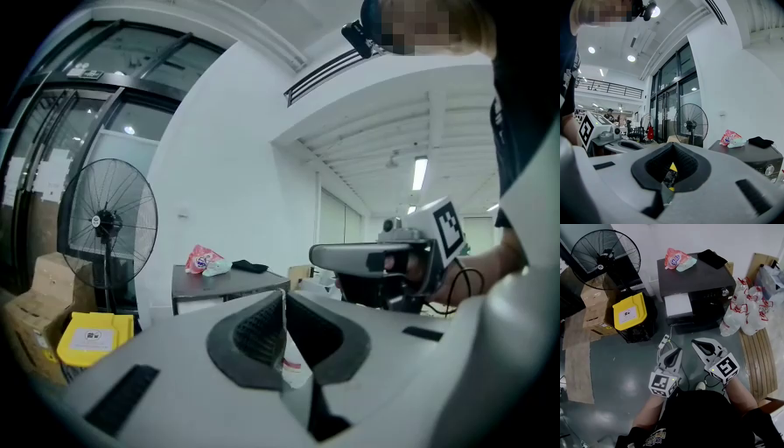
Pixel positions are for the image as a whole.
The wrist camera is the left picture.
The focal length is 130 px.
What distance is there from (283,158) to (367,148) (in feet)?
4.641

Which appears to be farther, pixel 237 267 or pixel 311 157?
pixel 311 157

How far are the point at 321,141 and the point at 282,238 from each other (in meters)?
1.677

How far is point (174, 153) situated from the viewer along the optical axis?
90.4 cm

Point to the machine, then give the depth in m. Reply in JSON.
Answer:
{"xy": [372, 259], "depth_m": 0.109}

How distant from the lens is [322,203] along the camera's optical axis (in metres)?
2.775

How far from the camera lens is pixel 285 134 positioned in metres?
1.530

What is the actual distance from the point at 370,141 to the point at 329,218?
1.841m

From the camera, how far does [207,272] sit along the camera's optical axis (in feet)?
2.137

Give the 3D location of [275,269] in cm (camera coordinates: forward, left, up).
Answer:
(170.1, 8.7, -60.0)

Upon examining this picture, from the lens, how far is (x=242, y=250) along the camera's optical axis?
138.0 cm

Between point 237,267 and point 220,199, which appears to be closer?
point 237,267

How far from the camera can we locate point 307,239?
2.198 m

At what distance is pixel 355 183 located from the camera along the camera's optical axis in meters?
3.018

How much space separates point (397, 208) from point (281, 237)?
182.62 inches

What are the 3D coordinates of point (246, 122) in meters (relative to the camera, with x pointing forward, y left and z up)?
(1.384, 0.444, 1.285)

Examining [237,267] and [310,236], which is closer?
[237,267]

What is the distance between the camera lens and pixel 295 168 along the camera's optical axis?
2004 mm
